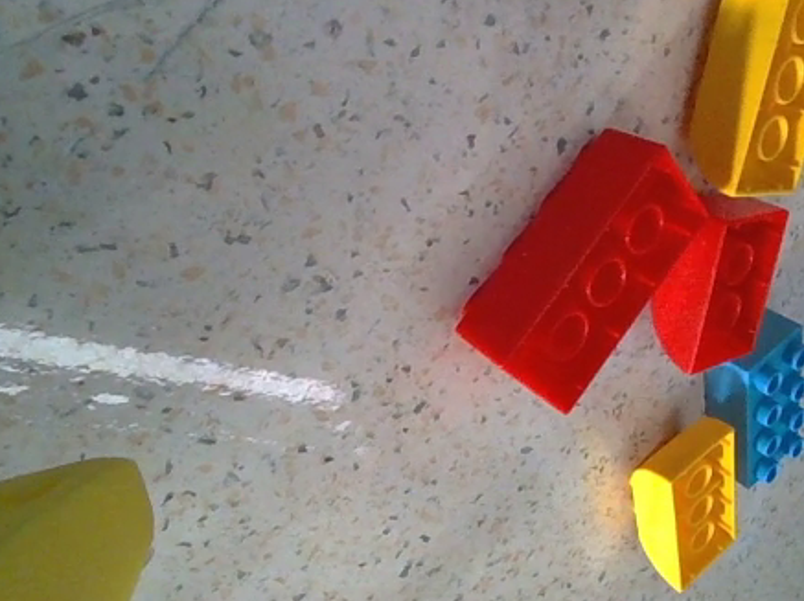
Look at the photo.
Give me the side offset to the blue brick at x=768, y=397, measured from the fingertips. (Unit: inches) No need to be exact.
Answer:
4 right
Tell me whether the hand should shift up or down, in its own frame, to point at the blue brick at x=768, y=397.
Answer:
down
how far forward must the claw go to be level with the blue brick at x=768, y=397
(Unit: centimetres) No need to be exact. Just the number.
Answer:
14
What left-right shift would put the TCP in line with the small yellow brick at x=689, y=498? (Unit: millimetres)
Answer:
63 right
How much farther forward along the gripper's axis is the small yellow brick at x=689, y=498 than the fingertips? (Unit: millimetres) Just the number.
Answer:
108
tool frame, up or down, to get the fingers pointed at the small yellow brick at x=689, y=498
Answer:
down
